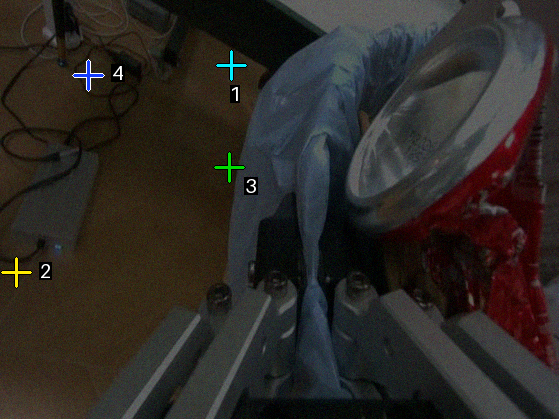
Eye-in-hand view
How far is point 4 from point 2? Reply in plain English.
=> A straight line from point 4 to point 2 would be 0.7 m long.
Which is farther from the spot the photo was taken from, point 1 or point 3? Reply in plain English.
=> Between point 3 and point 1, the one that lies farther from the camera is point 1.
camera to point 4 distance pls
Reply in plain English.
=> The distance from the camera to point 4 is 1.1 m.
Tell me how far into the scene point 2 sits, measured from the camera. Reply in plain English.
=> The distance from the camera to point 2 is 0.7 m.
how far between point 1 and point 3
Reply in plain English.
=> Straight-line distance, point 1 to point 3: 0.6 m.
